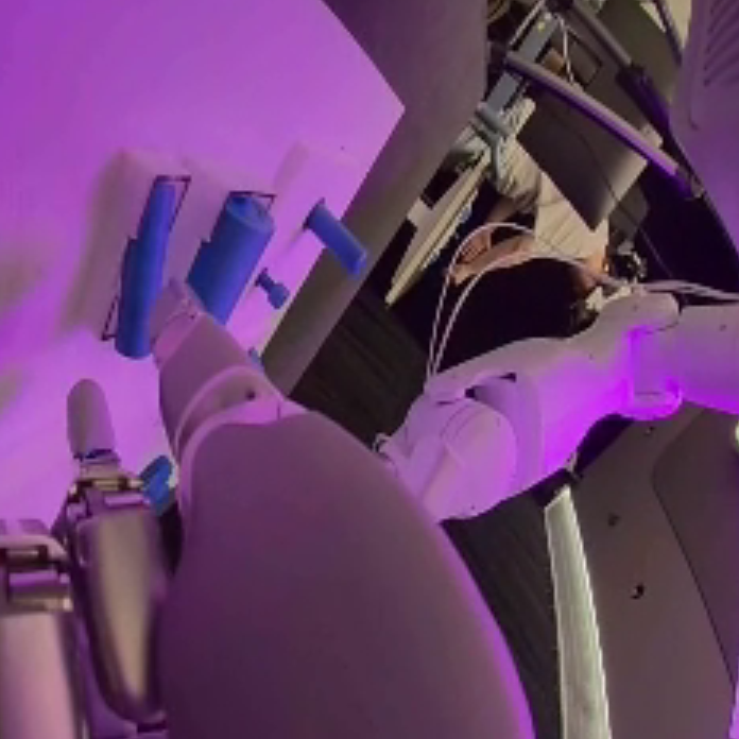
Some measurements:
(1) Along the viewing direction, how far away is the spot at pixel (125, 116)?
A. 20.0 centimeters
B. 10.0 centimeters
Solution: B.
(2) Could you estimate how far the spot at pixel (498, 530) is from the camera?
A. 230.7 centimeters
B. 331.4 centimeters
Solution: A.
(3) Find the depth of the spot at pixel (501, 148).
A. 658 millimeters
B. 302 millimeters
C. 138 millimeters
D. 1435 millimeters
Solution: D.
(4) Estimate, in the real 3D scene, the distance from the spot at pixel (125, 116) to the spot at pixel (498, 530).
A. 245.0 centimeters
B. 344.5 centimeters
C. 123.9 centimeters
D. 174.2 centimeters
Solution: A.
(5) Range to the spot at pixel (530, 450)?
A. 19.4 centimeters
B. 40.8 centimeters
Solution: B.
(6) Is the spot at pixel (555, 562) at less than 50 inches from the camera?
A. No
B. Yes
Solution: A.
